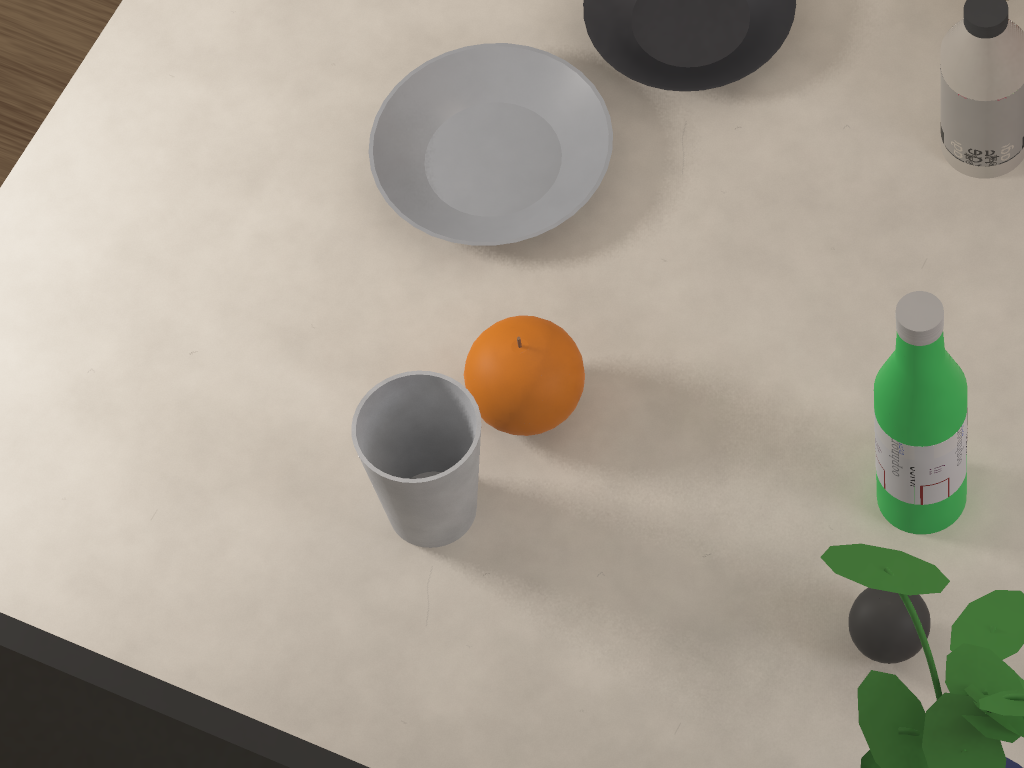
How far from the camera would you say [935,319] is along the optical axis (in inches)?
110.72

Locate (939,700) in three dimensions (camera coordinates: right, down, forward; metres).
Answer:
(0.245, 0.181, 2.579)

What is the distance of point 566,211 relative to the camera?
3.129 meters

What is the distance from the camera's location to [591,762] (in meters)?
2.930

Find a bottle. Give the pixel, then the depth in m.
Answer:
(982, 91), 3.051 m

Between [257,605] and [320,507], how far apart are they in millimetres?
84

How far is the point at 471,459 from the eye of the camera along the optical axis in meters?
2.939

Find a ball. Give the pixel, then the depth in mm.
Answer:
(886,625), 2908 mm

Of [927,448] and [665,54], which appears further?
[665,54]

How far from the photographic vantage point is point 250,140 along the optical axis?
126.34 inches

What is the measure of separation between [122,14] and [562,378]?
19.32 inches

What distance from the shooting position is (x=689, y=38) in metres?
3.219

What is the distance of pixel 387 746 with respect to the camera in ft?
9.672

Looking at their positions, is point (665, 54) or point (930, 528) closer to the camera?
point (930, 528)

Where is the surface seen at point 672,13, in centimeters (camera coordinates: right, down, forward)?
(11.5, -26.6, 323.1)

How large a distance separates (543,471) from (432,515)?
0.107 m

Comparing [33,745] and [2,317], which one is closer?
[33,745]

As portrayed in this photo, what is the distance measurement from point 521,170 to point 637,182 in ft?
0.270

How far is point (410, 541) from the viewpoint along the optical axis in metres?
3.022
